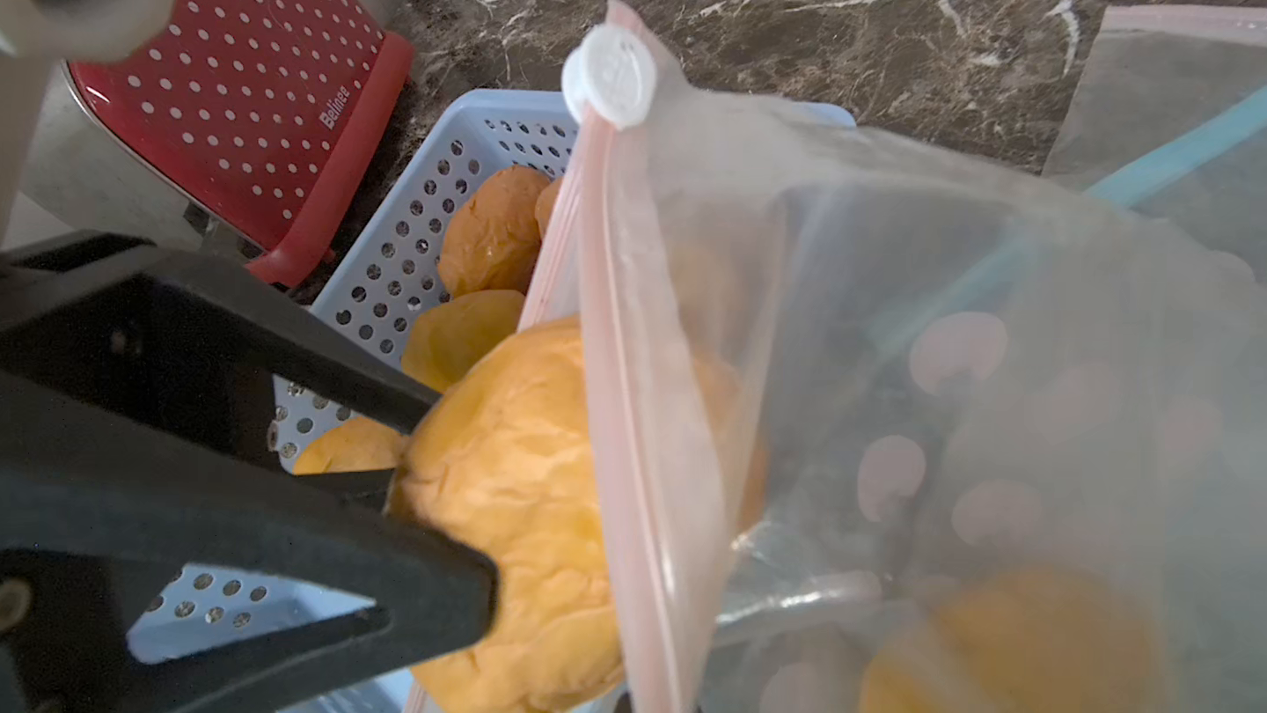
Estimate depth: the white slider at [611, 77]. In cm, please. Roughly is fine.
The white slider at [611, 77] sits 10 cm from the camera.
